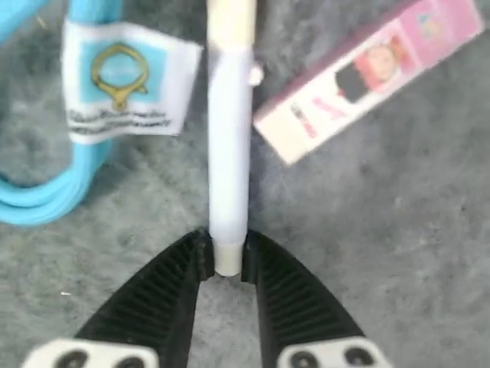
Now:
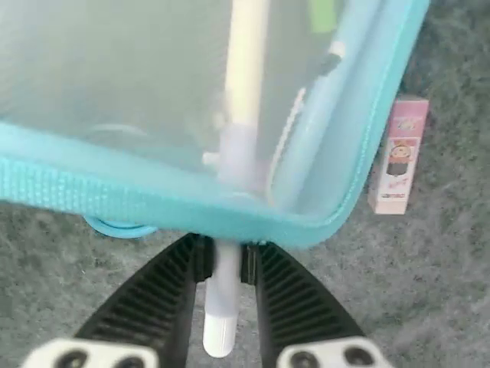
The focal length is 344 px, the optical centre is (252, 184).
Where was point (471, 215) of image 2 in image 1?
out of view
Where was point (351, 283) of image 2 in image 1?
[360, 317]
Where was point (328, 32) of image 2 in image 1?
out of view
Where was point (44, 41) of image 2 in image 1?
out of view
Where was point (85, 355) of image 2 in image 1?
on the gripper
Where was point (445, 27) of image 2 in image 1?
out of view
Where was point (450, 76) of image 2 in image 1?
out of view
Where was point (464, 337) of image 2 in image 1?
out of view
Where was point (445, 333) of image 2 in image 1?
out of view
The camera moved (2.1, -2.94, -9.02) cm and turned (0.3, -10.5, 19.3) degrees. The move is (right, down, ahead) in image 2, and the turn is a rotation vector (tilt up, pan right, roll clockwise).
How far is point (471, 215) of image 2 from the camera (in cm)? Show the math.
Match in image 1: out of view, so can't triangulate
Estimated depth ≈ 20.4 cm
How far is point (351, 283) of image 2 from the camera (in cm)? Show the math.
Match in image 1: (360, 317)
Lens distortion: small
Corrected for the turn = (360, 317) rotated by (-0.3, 10.5, -19.3) degrees = (477, 273)
Shift in x = 477 − 351 = 126 px
Pixels from centre = 477 − 252 = 225 px
Depth = (focal length × move right − pixels from centre × move ahead) ÷ shift = (344 × 2.1 − 225 × (-9.02)) ÷ 126 = (722.4 − (-2029.5)) ÷ 126 = 2751.9 ÷ 126 = 21.8 cm
